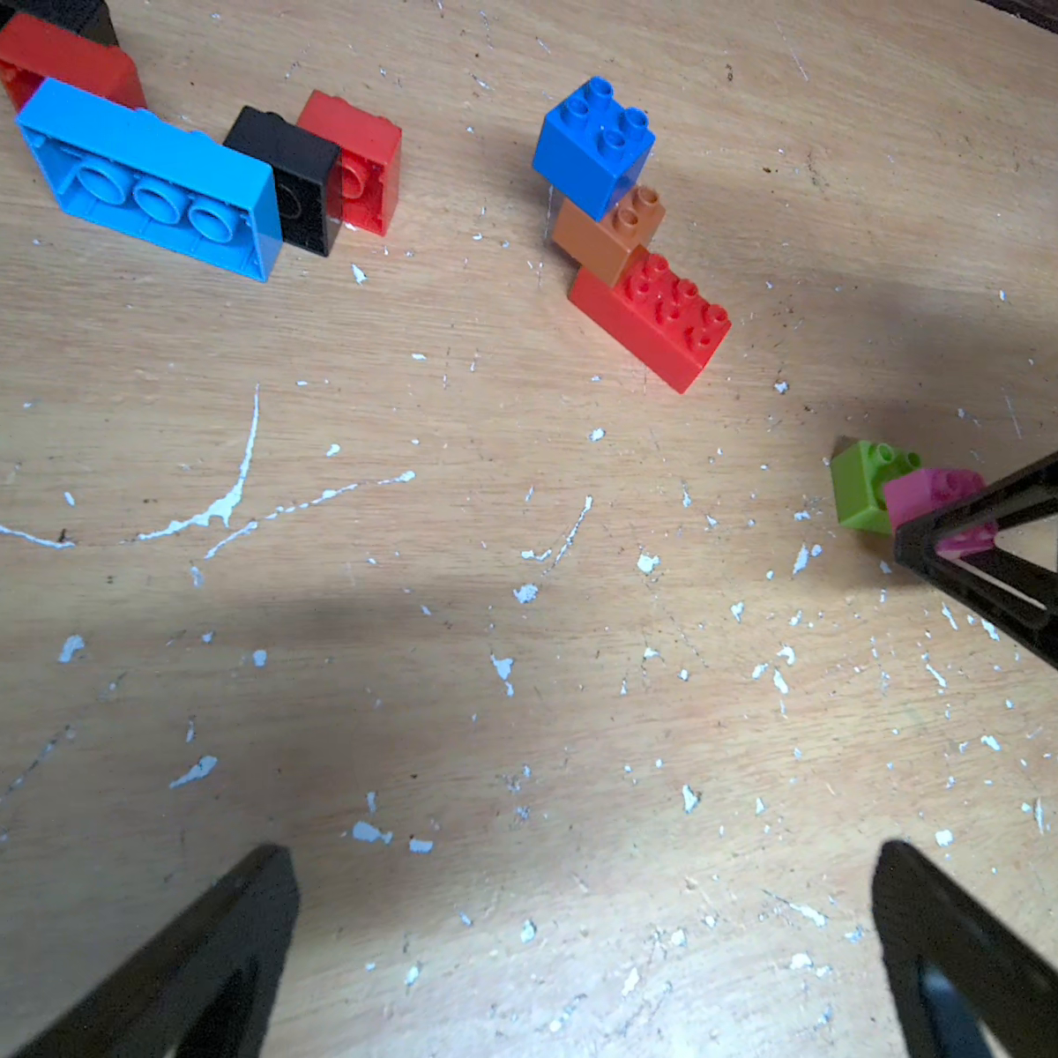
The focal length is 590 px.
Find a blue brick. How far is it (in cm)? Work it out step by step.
Location: (135, 174)
Endpoints: (130, 235), (170, 125)
Span in the image = √((170 − 130)² + (235 − 125)²) = 117 px
Real span ≈ 3.8 cm
Depth = focal length × real span ÷ span in the image = 590 × 3.8 ÷ 117 = 19.2 cm
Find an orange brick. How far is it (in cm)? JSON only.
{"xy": [606, 248], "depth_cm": 22.8}
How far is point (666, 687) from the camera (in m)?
0.21
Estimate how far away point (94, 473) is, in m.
0.18
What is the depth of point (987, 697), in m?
0.26
